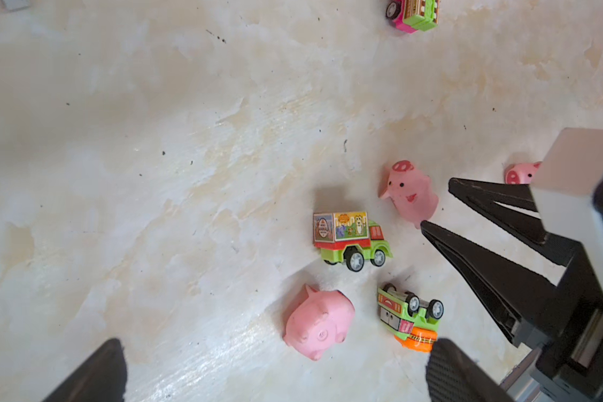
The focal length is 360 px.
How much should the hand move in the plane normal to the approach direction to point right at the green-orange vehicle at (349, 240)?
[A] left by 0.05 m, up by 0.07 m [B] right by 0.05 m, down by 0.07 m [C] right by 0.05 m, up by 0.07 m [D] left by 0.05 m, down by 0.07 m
B

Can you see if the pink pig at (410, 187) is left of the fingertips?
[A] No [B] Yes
A

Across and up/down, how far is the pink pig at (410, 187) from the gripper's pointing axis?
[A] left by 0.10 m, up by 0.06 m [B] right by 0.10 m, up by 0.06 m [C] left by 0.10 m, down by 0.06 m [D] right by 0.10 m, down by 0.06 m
D

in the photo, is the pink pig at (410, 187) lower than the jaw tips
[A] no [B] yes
A

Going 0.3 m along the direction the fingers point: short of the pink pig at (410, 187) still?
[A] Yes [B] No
B

